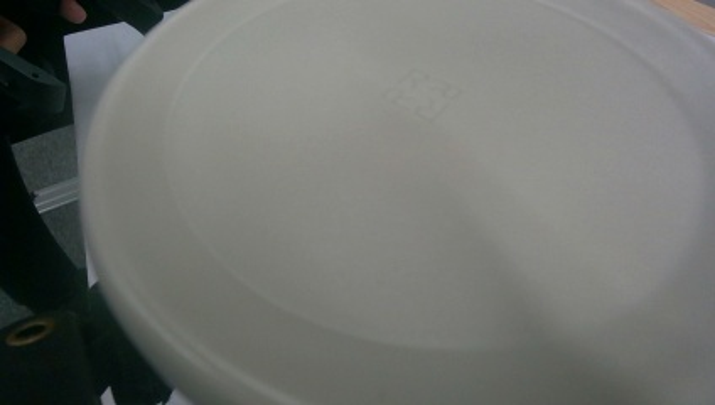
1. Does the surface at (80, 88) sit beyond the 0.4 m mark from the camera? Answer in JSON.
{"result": false}
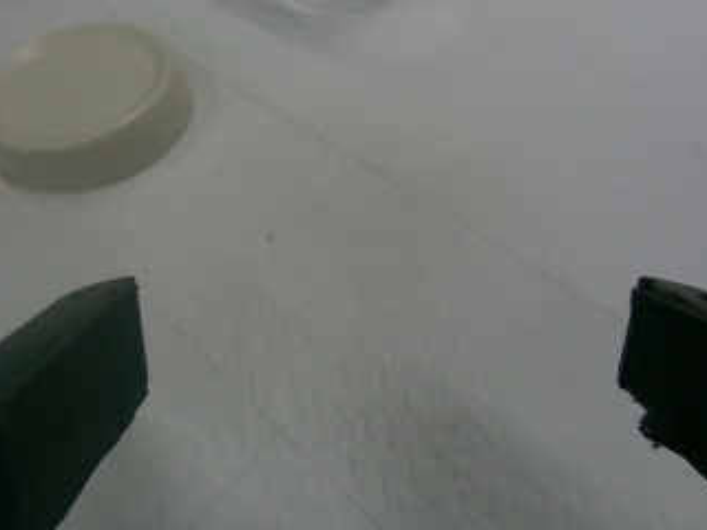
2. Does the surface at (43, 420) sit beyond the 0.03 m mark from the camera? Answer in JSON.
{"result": true}
